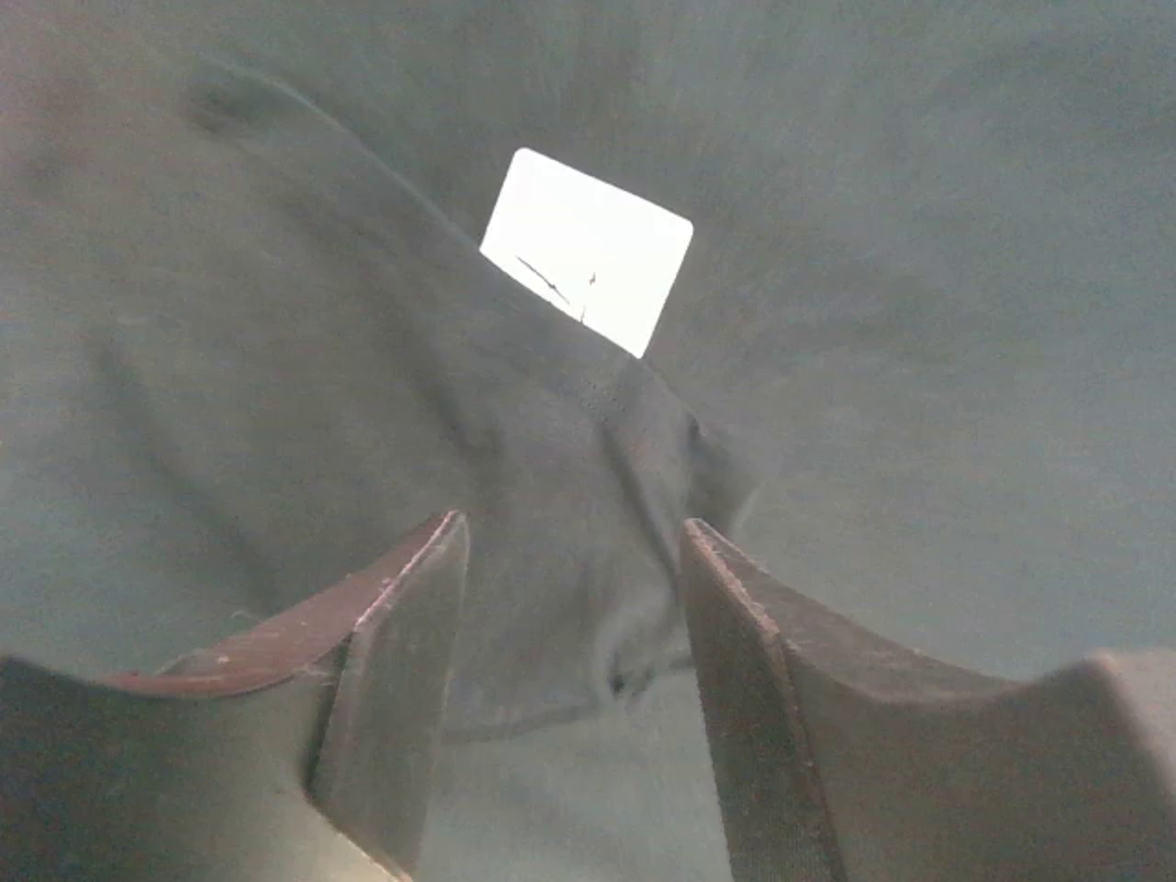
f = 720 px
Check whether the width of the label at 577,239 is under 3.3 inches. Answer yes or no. Yes
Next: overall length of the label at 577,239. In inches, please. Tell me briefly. The longest visible dimension of the label at 577,239 is 2.0 inches.
